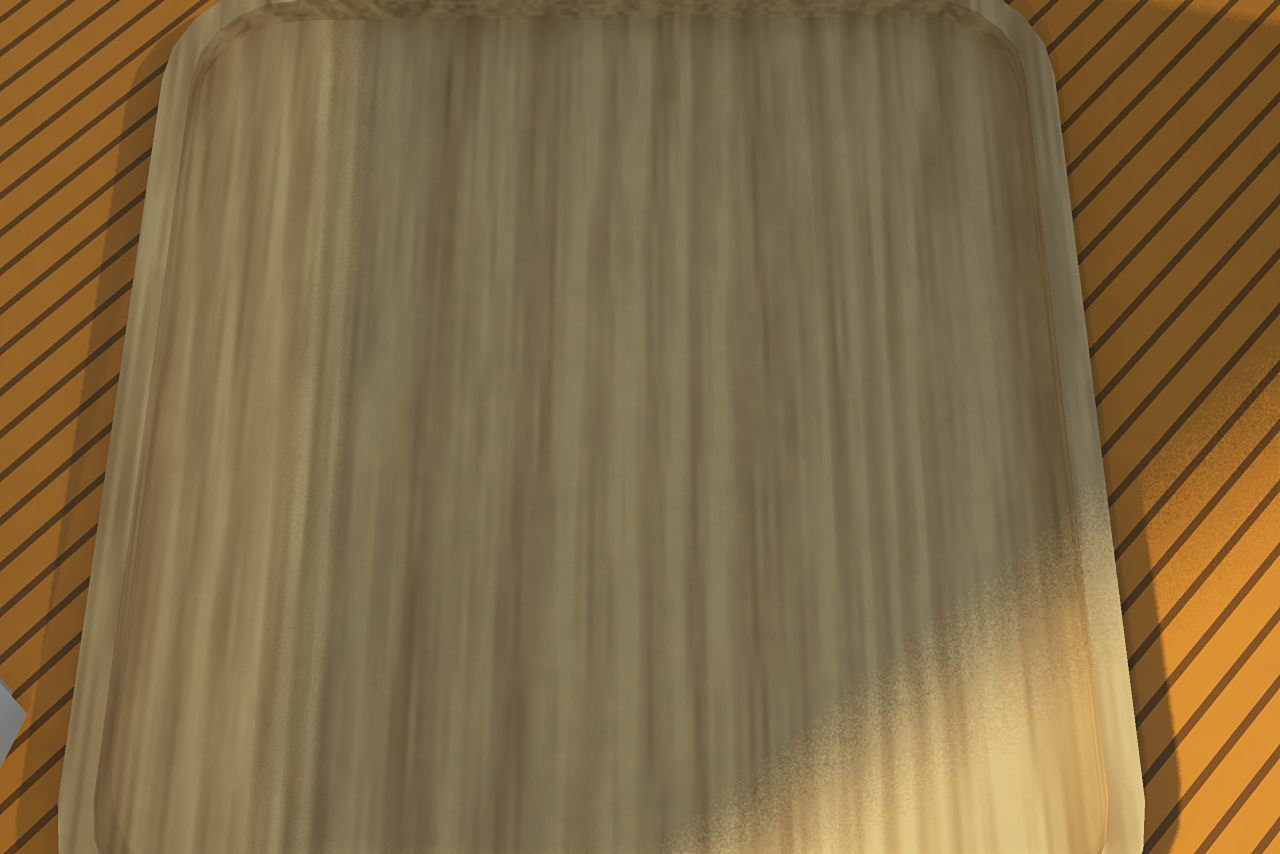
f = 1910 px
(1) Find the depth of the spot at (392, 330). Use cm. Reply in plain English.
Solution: It's roughly 46.1 cm from the lens.
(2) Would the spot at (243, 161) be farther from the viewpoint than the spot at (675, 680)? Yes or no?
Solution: yes
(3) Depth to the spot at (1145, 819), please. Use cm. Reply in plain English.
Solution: About 40.7 cm from the camera.
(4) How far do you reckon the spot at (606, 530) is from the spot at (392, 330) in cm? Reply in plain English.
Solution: Straight line: 7.4 cm.
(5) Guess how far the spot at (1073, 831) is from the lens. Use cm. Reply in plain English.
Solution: The depth is 40.3 cm.
